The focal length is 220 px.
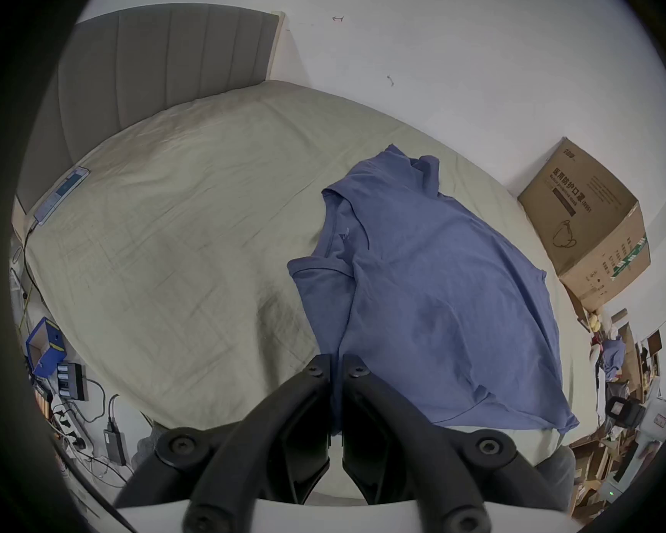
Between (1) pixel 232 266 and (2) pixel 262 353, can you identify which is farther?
(1) pixel 232 266

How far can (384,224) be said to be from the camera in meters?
0.321

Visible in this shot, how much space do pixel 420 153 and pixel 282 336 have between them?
70.3 cm

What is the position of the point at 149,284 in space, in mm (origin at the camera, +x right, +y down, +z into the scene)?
(-197, 20, 179)

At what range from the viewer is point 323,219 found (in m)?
0.303

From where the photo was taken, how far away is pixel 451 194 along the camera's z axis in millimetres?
503

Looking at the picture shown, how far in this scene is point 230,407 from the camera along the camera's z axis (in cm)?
14.9

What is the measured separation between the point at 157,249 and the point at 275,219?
157mm

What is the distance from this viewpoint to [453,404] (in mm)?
195

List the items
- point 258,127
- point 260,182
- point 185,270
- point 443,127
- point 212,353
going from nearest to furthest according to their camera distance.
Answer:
point 212,353 < point 185,270 < point 260,182 < point 258,127 < point 443,127

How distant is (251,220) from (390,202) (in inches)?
9.09

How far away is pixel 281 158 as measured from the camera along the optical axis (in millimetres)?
365

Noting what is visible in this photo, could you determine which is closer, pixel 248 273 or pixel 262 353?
pixel 262 353

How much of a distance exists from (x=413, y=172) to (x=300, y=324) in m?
0.414

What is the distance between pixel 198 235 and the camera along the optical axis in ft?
0.757

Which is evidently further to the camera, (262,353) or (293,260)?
(293,260)

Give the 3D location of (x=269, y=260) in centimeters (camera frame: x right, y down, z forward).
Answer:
(-7.3, -0.7, 24.2)

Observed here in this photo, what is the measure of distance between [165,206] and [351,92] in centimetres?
100.1

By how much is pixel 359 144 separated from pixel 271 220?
370 mm

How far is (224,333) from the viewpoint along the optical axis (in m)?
0.184

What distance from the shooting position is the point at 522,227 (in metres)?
0.628

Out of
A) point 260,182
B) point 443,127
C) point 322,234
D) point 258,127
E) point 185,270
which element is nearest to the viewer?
point 185,270

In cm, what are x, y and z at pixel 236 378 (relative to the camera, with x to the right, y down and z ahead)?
(-8.6, 9.9, 16.5)
